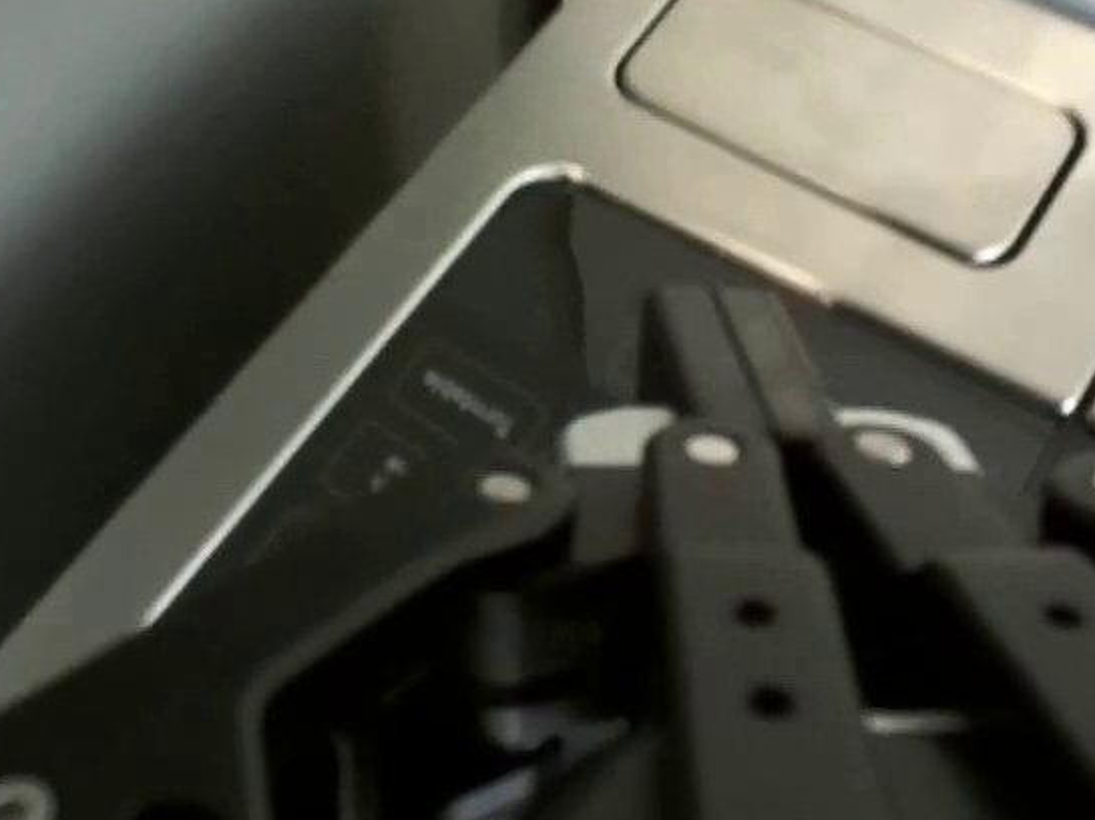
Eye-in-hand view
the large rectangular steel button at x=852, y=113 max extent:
6.3 cm
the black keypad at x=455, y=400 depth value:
20.1 cm
